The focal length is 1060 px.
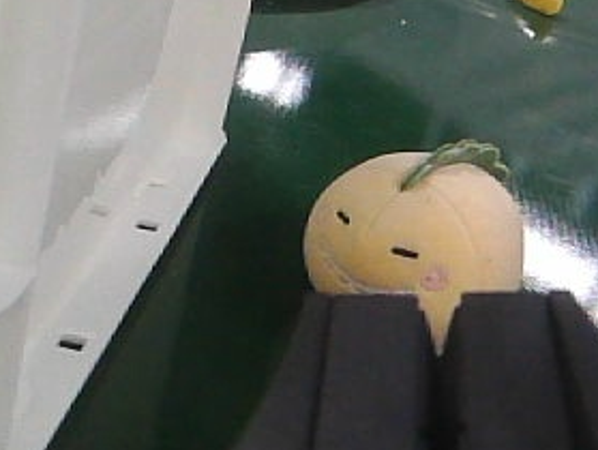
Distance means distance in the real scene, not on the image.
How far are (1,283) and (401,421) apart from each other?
16.7 centimetres

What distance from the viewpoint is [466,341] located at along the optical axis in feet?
0.341

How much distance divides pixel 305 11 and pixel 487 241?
369mm

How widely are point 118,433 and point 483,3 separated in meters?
0.571

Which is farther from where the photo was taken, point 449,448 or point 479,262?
point 479,262

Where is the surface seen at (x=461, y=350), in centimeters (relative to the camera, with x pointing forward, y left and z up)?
(10.2, -1.6, -1.2)

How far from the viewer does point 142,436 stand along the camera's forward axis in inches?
13.35

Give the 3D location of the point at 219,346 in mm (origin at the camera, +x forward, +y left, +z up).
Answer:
(382, 27, -41)

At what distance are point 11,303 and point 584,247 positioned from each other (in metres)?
0.329

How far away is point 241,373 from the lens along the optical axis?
37.2 cm

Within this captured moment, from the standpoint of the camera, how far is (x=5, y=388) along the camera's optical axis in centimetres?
26.3

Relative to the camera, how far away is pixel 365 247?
1.188 feet

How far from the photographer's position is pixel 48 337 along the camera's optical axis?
35.0 centimetres

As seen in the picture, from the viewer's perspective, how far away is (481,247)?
36.3 centimetres

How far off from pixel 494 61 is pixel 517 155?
0.145m

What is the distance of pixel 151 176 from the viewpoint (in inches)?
17.44

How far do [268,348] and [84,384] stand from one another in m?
0.066

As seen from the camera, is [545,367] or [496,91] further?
[496,91]

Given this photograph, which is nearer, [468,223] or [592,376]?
[592,376]

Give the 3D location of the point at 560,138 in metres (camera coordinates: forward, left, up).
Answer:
(0.618, -0.155, 0.050)

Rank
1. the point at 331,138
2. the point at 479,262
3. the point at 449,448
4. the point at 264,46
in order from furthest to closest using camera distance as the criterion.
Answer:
the point at 264,46
the point at 331,138
the point at 479,262
the point at 449,448

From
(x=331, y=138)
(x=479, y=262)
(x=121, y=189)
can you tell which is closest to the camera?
(x=479, y=262)

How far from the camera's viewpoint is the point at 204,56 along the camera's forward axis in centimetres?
45.2
